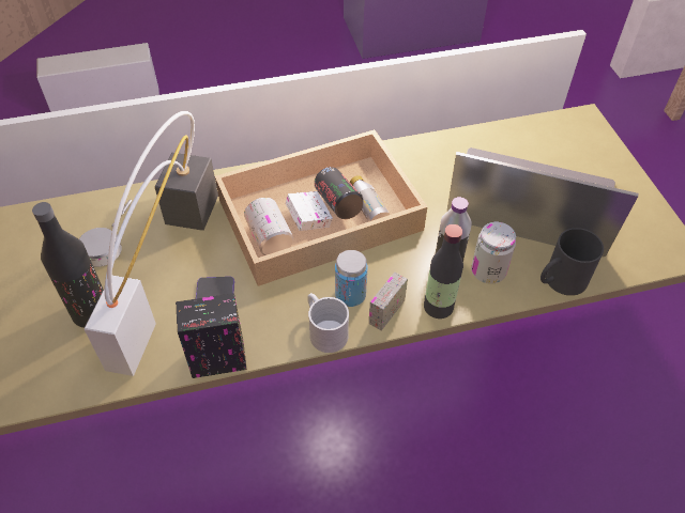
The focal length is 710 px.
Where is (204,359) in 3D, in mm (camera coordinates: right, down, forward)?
(-245, 184, 1266)

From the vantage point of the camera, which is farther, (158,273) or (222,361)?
(158,273)

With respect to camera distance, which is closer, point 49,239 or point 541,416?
point 49,239

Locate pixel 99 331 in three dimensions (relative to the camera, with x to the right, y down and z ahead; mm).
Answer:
(-411, 127, 1200)

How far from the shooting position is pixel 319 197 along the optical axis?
5.097 ft

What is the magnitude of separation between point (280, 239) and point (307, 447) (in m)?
1.001

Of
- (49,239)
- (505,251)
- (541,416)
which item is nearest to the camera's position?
(49,239)

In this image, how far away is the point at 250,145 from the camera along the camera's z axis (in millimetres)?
1800

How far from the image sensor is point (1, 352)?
1.340 meters

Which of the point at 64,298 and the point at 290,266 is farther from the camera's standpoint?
the point at 290,266

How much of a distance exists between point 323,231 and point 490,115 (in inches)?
27.09

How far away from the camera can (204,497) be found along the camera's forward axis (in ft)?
6.960

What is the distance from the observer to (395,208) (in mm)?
1571

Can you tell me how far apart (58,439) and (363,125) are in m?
1.373

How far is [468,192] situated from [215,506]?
125.8 centimetres

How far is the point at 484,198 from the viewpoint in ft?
4.768

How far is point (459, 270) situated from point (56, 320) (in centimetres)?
78.3

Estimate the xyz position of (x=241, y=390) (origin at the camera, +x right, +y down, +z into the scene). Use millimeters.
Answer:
(-333, 443, 2343)

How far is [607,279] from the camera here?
4.783 feet

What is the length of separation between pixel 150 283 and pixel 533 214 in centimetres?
79.1

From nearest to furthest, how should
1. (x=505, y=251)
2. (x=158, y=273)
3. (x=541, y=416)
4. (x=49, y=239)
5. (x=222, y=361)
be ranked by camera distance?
1. (x=49, y=239)
2. (x=222, y=361)
3. (x=505, y=251)
4. (x=158, y=273)
5. (x=541, y=416)

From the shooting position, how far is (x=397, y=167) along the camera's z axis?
1.551 m

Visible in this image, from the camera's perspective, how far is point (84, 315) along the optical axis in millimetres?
1342
